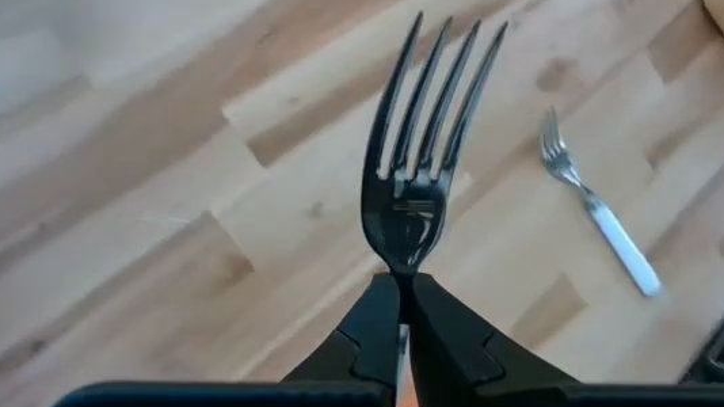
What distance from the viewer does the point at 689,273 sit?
1.173 ft

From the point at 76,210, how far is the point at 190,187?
57 millimetres

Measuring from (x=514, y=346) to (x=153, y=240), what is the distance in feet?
0.706

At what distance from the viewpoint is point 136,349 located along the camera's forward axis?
0.740 ft

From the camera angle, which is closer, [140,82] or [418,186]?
[418,186]

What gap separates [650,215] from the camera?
352 mm

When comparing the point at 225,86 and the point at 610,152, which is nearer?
the point at 225,86

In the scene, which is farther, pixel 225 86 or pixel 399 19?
pixel 399 19

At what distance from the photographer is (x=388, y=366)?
0.201ft

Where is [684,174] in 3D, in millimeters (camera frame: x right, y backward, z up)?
(275, -370, 25)

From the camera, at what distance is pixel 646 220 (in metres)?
0.349

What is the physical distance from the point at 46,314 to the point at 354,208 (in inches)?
6.71

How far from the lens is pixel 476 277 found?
29.3cm

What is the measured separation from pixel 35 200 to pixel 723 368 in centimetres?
46.9

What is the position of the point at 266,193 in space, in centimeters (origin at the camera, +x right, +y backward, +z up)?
(-5.6, -25.7, 0.6)

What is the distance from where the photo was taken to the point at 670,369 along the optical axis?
338 mm

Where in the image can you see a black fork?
[425,151]

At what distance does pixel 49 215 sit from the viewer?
0.222 meters
